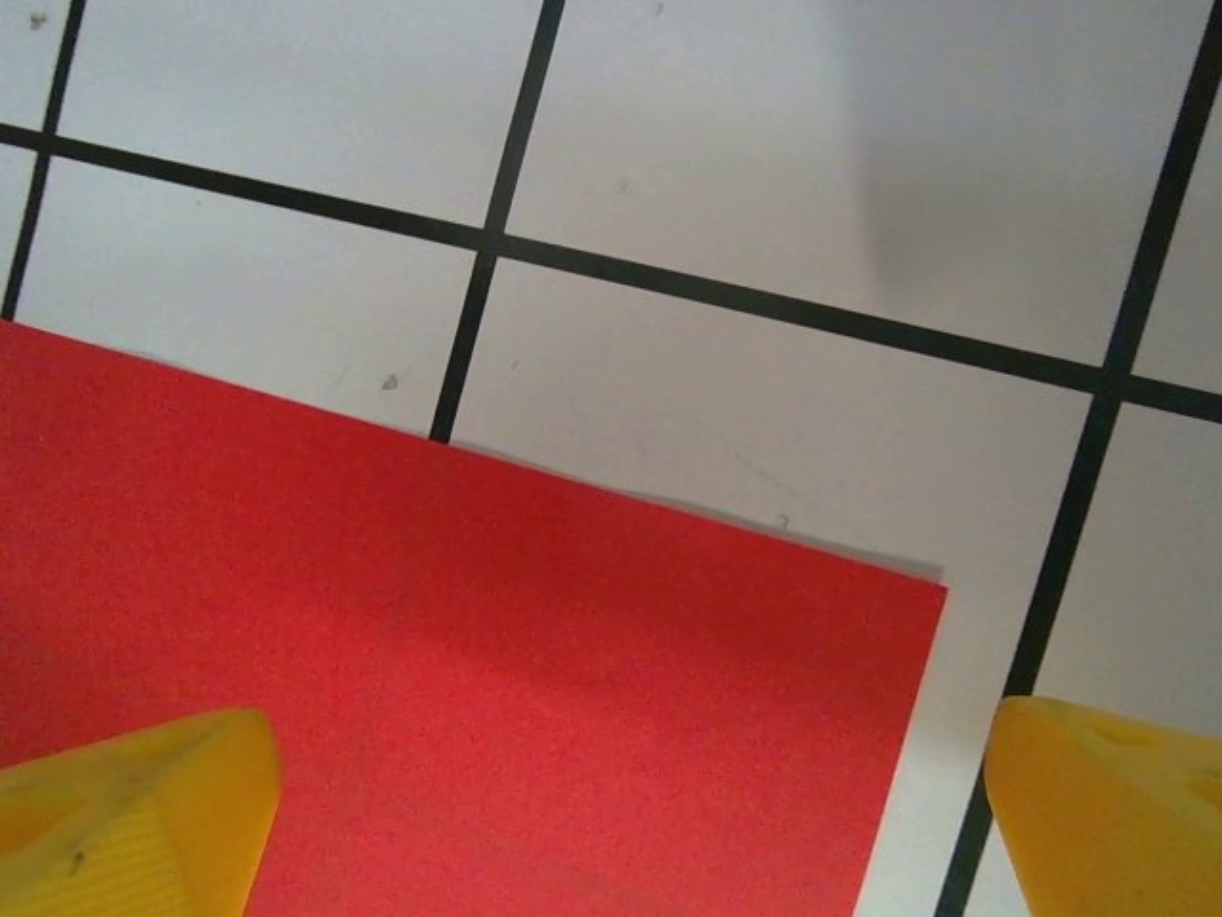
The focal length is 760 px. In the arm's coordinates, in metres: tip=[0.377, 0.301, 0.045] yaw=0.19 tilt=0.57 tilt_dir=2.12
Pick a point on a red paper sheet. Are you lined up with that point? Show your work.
Red paper sheet: at (554, 696)
Going straight down, the gripper lands at: (666, 689)
Gap right in the picture ≈ -0.020 m
Gap up in the picture ≈ -0.001 m
Picture right, in the arm's axes = (cos(yaw), sin(yaw)) = (cos(0.19), sin(0.19)) = (0.982, 0.189)
Picture up, in the arm's axes = (-sin(yaw), cos(yaw)) = (-0.189, 0.982)
Move = gap right * picture right + gap up * picture up = -0.020 * (0.982, 0.189) + (-0.001) * (-0.189, 0.982) = (-0.019, -0.005) m
Goal = tip + move = (0.377, 0.301) + (-0.019, -0.005) = (0.358, 0.296) m
Length of the move = sqrt((-0.019)^2 + (-0.005)^2) = 0.01965 m
Lined up (within 0.02 m)? 0.01965 < 0.02, so yes
